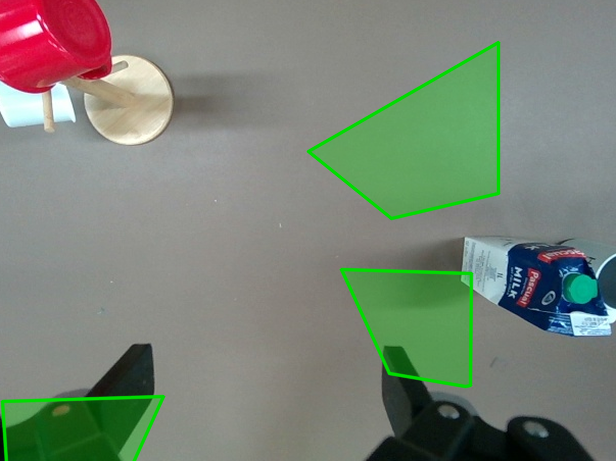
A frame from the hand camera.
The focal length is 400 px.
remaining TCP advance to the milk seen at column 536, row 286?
10.8in
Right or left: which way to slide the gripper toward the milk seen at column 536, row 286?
Right
